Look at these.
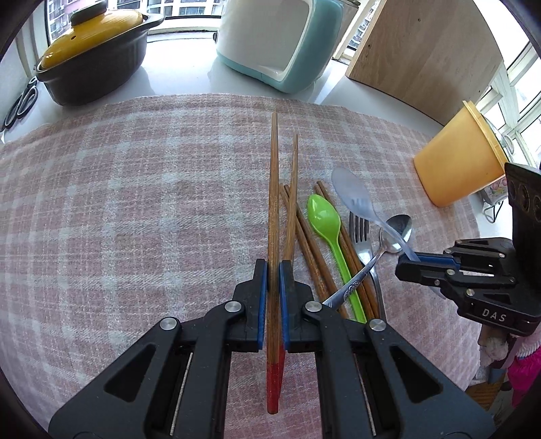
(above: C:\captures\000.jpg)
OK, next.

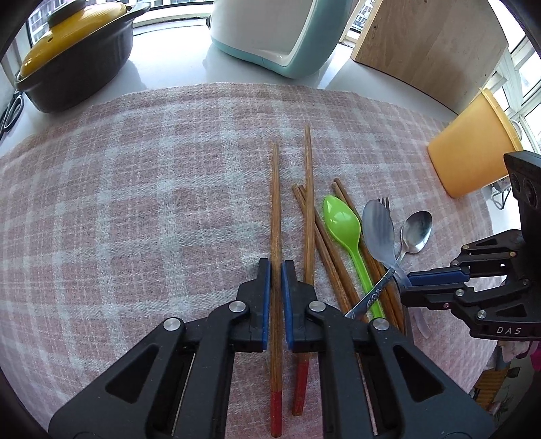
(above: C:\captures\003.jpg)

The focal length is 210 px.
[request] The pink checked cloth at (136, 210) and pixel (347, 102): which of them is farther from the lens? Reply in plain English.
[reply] From the camera's viewpoint, the farther of the pink checked cloth at (136, 210) and pixel (347, 102) is pixel (347, 102).
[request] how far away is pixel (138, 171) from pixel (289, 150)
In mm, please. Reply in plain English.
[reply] Straight-line distance, pixel (289, 150) to pixel (138, 171): 117 millimetres.
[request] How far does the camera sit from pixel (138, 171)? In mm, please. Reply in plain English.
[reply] From the lens, pixel (138, 171) is about 125 millimetres away.
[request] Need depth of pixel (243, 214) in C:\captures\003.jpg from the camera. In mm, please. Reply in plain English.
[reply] Seen from the camera, pixel (243, 214) in C:\captures\003.jpg lies at a depth of 135 millimetres.
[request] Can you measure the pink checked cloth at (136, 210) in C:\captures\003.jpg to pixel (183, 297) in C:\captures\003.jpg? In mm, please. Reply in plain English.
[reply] Measured point to point, the pink checked cloth at (136, 210) in C:\captures\003.jpg and pixel (183, 297) in C:\captures\003.jpg are 64 millimetres apart.
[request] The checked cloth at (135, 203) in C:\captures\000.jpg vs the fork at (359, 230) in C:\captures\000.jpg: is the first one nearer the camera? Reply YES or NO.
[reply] YES.
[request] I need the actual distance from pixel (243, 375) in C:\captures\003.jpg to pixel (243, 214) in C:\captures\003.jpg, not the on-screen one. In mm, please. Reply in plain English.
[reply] Taking depth into account, pixel (243, 375) in C:\captures\003.jpg and pixel (243, 214) in C:\captures\003.jpg are 106 millimetres apart.
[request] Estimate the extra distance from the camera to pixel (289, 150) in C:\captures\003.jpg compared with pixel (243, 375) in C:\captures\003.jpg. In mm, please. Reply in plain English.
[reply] Measured from the camera, pixel (289, 150) in C:\captures\003.jpg sits behind pixel (243, 375) in C:\captures\003.jpg by 61 millimetres.
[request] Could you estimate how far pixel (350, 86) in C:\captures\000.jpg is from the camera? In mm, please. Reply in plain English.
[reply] Measured from the camera, pixel (350, 86) in C:\captures\000.jpg is 308 millimetres away.
